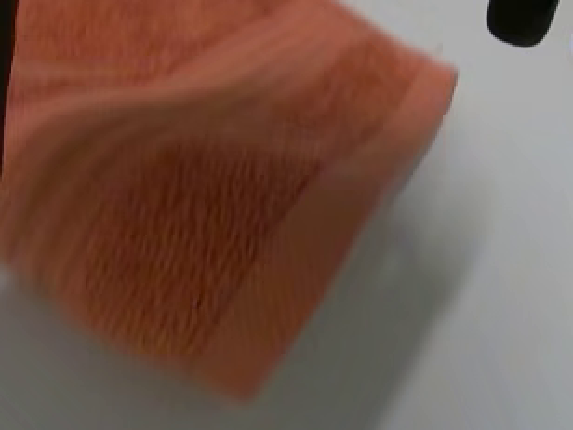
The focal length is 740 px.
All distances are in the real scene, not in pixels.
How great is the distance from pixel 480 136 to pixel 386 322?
0.12 meters

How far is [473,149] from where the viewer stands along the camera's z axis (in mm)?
279

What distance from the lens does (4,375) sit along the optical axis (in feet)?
0.49

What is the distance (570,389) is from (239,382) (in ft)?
0.38

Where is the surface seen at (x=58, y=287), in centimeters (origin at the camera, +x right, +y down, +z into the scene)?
(-5.0, 1.6, 16.2)

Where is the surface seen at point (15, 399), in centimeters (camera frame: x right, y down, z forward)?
(-5.4, 3.6, 14.8)

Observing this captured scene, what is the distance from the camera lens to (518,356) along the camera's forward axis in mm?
222

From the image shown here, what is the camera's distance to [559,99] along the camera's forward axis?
0.34 meters

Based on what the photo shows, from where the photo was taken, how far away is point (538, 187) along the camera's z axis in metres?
0.29

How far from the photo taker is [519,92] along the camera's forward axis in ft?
1.08

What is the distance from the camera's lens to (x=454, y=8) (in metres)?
0.36

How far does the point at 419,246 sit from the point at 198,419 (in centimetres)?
9.8

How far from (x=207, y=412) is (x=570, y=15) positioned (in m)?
0.37

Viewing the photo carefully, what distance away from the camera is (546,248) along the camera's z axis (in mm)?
263

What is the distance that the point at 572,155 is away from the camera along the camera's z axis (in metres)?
0.31

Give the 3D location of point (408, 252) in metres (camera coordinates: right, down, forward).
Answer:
(0.038, 0.011, 0.226)
